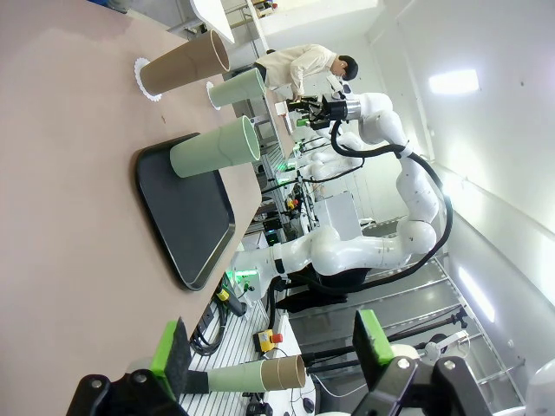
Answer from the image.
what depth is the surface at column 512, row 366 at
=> 2433 millimeters
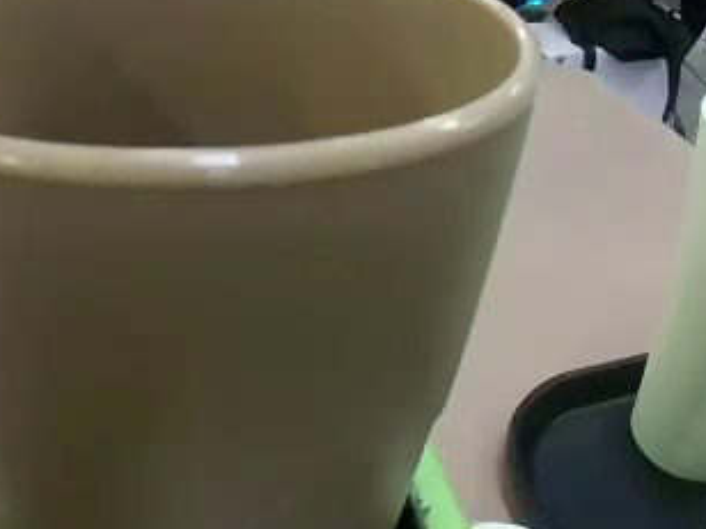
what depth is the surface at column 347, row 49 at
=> 112 millimeters
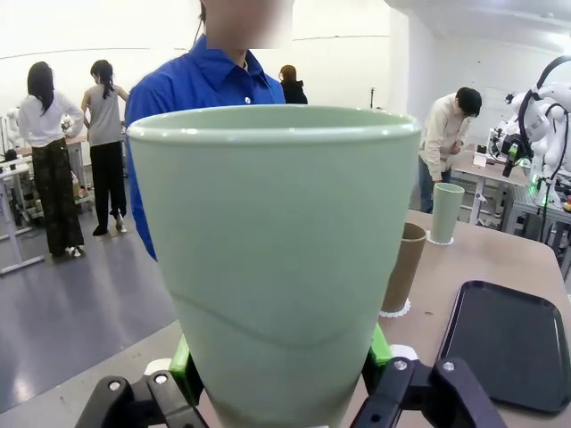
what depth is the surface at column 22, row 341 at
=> 1423 millimeters
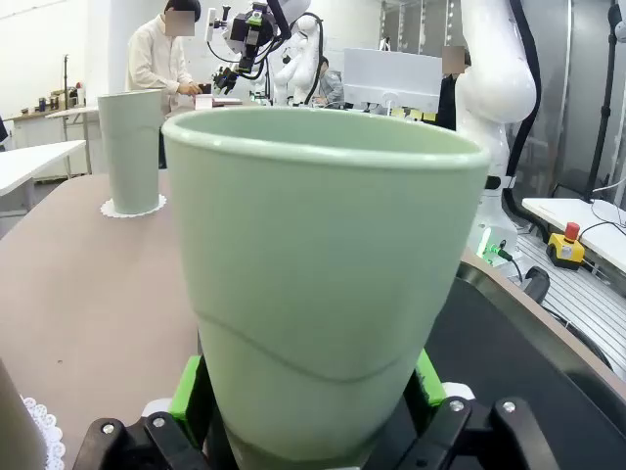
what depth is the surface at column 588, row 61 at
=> 1923 millimeters
